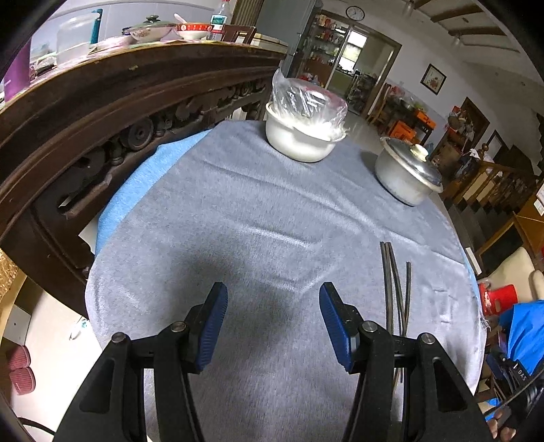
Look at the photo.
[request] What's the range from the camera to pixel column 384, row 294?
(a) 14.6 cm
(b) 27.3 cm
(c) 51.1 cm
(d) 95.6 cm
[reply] b
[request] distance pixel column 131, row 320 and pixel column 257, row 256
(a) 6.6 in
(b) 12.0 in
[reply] a
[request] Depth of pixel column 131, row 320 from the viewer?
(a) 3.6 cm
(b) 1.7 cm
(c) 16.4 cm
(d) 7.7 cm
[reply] c
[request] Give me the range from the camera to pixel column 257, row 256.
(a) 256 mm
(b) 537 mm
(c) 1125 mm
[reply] a
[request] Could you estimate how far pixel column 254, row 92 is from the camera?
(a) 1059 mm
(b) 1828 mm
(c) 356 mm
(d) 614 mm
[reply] d
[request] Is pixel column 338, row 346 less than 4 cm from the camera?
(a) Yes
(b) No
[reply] b
